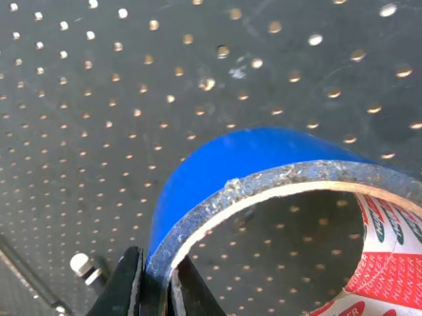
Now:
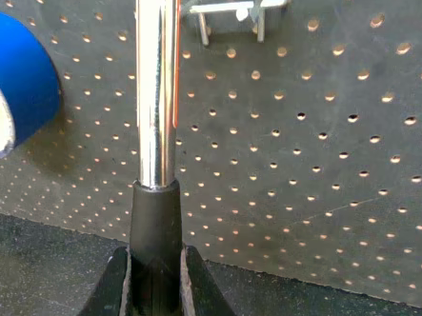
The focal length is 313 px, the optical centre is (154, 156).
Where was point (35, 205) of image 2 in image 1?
out of view
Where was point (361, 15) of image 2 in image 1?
out of view
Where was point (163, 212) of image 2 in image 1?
moved
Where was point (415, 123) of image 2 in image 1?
out of view
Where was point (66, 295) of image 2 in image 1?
out of view
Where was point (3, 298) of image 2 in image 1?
out of view
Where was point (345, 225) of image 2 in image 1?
out of view
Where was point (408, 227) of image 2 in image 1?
out of view
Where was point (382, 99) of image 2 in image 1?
out of view
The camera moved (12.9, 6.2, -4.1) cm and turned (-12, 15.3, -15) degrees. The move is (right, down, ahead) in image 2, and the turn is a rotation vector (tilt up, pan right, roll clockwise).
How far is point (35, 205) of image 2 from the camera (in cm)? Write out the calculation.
Match in image 1: out of view, so can't triangulate
Estimated depth: about 37.6 cm
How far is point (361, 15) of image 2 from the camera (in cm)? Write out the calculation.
Match in image 1: out of view, so can't triangulate
Estimated depth: about 14.1 cm
